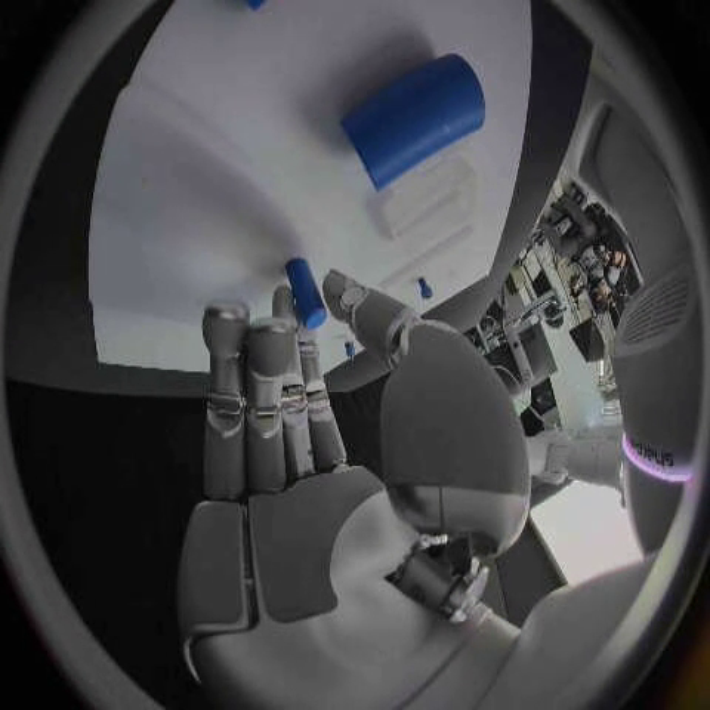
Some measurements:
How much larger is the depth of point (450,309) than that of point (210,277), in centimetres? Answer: Point (450,309) is 27.8 cm farther back.
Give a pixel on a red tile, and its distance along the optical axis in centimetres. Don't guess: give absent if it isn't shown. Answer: absent
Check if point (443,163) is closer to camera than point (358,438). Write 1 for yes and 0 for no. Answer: 1
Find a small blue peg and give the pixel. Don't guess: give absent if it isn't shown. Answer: (306,293)
